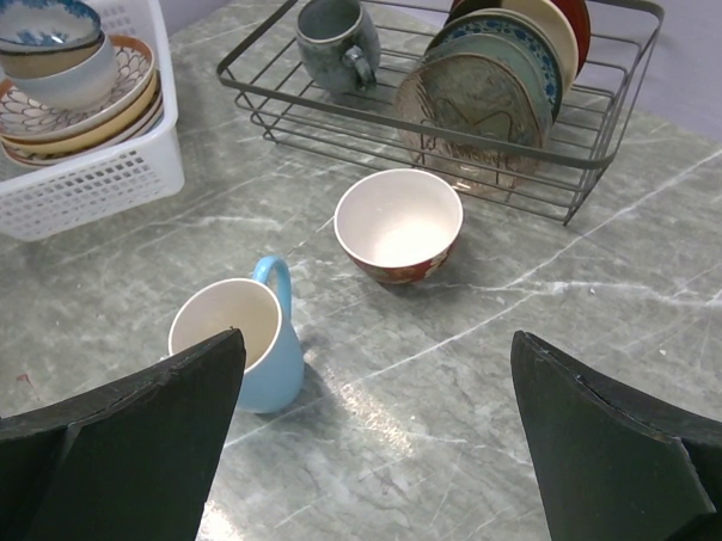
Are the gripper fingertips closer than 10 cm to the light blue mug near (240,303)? No
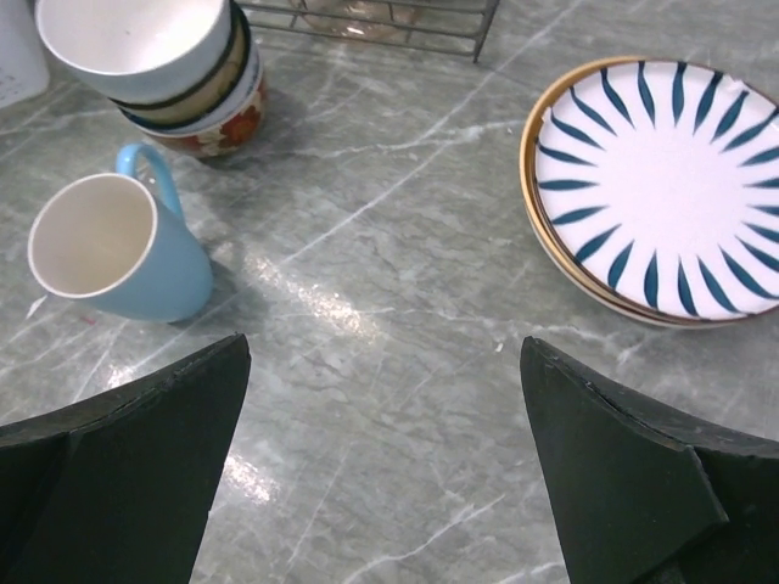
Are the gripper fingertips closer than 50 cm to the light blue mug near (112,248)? Yes
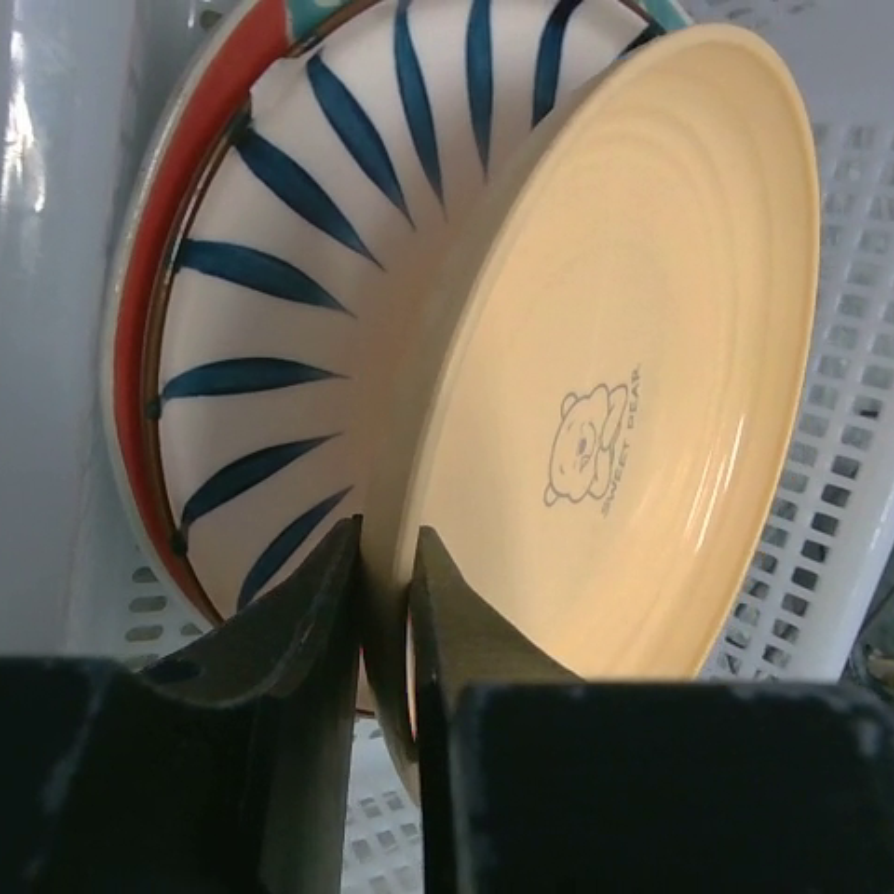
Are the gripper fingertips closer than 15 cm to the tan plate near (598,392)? Yes
